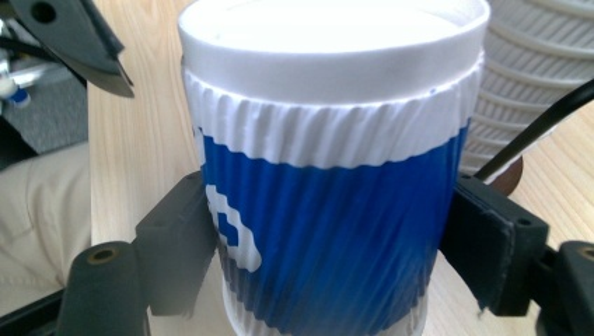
[INFO] distance from camera to the blue cup near [329, 231]: 0.054 m.
[INFO] depth at the ribbed paper cup near [329, 210]: 0.052 m.
[INFO] camera depth of the point at [72, 146]: 0.379 m.
